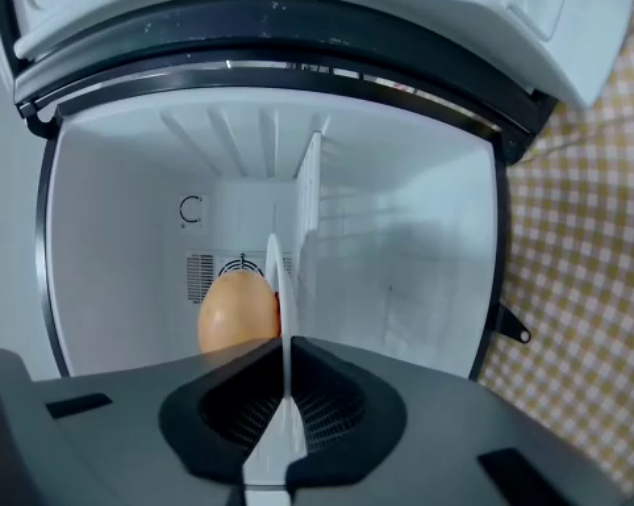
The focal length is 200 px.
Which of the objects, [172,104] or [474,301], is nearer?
[172,104]

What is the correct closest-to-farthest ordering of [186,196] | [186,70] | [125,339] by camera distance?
[186,70]
[125,339]
[186,196]

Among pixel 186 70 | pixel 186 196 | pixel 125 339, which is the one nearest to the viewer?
pixel 186 70

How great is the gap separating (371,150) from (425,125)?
0.059m

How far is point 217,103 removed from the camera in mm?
106

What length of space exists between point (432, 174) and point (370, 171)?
3.17 inches

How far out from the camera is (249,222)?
0.313m

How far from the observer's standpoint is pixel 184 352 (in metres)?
0.307

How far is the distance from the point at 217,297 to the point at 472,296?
245 millimetres

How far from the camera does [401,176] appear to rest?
0.843 feet

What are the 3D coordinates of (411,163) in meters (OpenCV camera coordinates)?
(0.111, -0.101, 0.210)

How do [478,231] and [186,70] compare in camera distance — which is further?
[478,231]

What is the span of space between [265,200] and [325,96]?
0.219 m

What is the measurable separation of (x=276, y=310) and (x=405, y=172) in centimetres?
23.1

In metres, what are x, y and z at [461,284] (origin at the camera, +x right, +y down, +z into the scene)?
(0.164, 0.037, 0.205)

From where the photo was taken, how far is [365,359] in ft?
0.277

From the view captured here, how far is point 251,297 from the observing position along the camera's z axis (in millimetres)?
127

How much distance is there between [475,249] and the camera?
18.6 cm

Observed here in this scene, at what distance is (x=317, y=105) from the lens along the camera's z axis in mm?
119

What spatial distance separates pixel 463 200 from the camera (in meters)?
0.194

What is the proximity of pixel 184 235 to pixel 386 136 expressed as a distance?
0.325m

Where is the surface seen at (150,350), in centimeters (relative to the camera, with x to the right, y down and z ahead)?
(-24.3, 15.2, 22.3)
